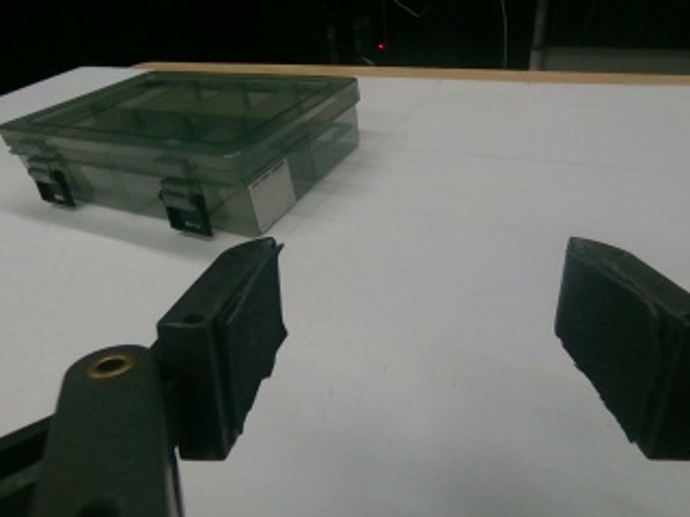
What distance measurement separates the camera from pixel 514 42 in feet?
4.468

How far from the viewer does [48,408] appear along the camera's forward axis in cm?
18.6

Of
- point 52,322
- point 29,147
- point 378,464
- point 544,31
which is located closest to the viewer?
point 378,464

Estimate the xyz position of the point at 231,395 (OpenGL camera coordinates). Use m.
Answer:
(-0.017, -0.021, -0.075)

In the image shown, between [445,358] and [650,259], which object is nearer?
[445,358]

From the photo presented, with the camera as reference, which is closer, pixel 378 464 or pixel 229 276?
pixel 229 276

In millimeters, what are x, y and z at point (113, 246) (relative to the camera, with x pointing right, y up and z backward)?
(-130, 7, -276)

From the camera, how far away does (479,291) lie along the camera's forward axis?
0.660 ft

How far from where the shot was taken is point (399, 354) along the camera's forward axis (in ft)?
0.592

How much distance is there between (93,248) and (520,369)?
0.777ft

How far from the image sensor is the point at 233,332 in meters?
0.075

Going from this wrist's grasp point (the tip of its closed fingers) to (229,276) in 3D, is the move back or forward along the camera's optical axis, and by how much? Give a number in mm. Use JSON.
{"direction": "back", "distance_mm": 27}

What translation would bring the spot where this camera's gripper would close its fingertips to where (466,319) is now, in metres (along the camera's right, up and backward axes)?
(0.032, -0.019, -0.078)

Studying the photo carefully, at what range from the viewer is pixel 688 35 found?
1174mm

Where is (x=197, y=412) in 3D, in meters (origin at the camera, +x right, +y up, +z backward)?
(-0.022, -0.024, -0.073)

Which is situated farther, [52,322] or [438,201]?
[438,201]

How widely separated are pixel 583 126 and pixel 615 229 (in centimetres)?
13.2

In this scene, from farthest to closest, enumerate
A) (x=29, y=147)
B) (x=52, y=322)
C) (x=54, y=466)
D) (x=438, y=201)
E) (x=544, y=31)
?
(x=544, y=31), (x=29, y=147), (x=438, y=201), (x=52, y=322), (x=54, y=466)

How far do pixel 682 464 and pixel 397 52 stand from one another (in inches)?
63.75

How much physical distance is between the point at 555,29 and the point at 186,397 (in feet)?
5.101

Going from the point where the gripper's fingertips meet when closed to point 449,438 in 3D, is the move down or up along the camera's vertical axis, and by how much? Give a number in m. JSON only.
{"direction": "down", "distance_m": 0.052}

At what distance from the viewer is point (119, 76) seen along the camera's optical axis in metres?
0.599

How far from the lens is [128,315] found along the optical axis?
0.223 m

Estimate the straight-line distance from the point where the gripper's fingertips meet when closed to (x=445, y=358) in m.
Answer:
0.074

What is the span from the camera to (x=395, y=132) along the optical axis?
35.1cm

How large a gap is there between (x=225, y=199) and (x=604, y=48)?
1.431m

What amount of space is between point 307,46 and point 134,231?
1285 millimetres
